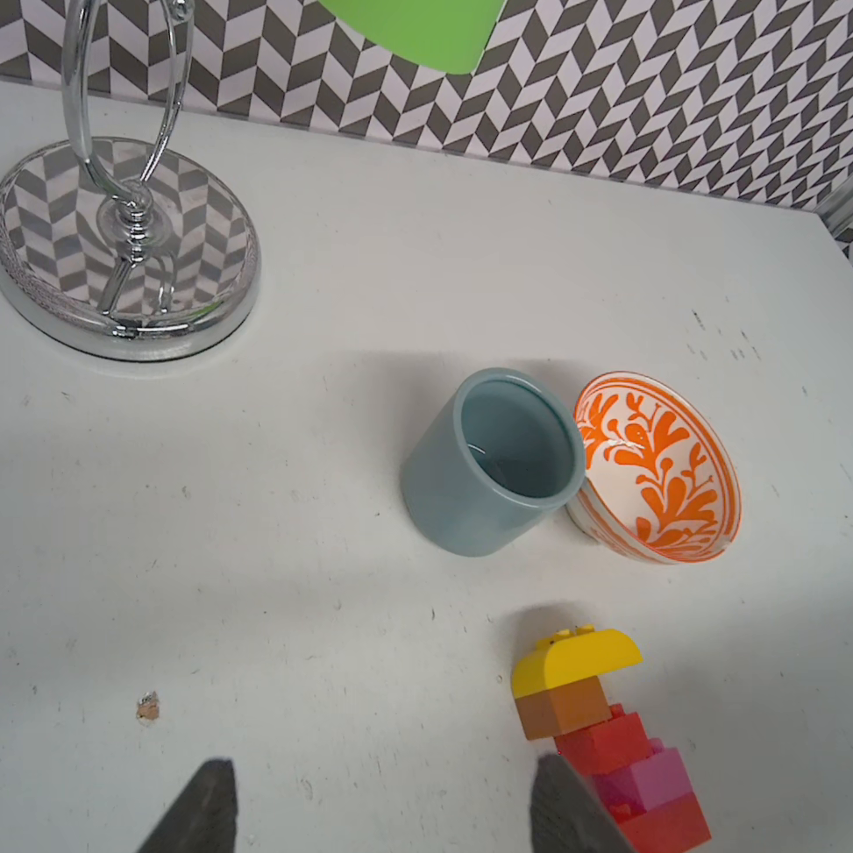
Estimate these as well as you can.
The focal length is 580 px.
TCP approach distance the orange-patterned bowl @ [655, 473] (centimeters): 27.3
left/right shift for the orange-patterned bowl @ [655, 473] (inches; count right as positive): 7.7
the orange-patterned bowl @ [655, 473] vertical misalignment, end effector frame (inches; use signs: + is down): 4.1
